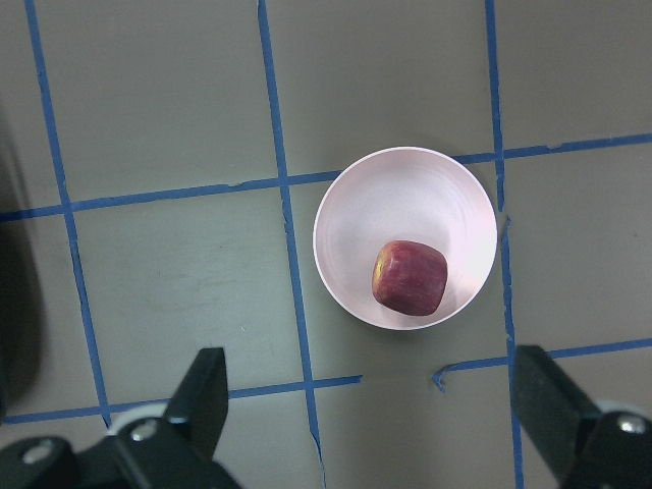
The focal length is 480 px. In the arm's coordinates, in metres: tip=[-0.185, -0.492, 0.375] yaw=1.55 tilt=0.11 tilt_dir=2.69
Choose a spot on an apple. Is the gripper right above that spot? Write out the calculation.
Apple: at (411, 270)
Going straight down, the gripper lands at: (337, 243)
Error right in the picture ~ 0.068 m
Error up in the picture ~ -0.021 m
Picture right, in the arm's axes = (cos(yaw), sin(yaw)) = (cos(1.55), sin(1.55)) = (0.021, 1.000)
Picture up, in the arm's axes = (-sin(yaw), cos(yaw)) = (-1.000, 0.021)
Move = error right * picture right + error up * picture up = 0.068 * (0.021, 1.000) + (-0.021) * (-1.000, 0.021) = (0.022, 0.068) m
Target = tip + move = (-0.185, -0.492) + (0.022, 0.068) = (-0.163, -0.424) m
Distance to move = sqrt(0.022**2 + 0.068**2) = 0.071 m
Lined up (within 0.02 m)? 0.071 >= 0.02, so no
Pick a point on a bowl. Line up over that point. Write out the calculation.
Bowl: at (413, 194)
Going straight down, the gripper lands at: (337, 243)
Error right in the picture ~ 0.083 m
Error up in the picture ~ 0.053 m
Picture right, in the arm's axes = (cos(yaw), sin(yaw)) = (cos(1.55), sin(1.55)) = (0.021, 1.000)
Picture up, in the arm's axes = (-sin(yaw), cos(yaw)) = (-1.000, 0.021)
Move = error right * picture right + error up * picture up = 0.083 * (0.021, 1.000) + 0.053 * (-1.000, 0.021) = (-0.051, 0.084) m
Target = tip + move = (-0.185, -0.492) + (-0.051, 0.084) = (-0.236, -0.408) m
Distance to move = sqrt((-0.051)**2 + 0.084**2) = 0.098 m
Lined up before the move (within 0.02 m)? 0.098 >= 0.02, so no
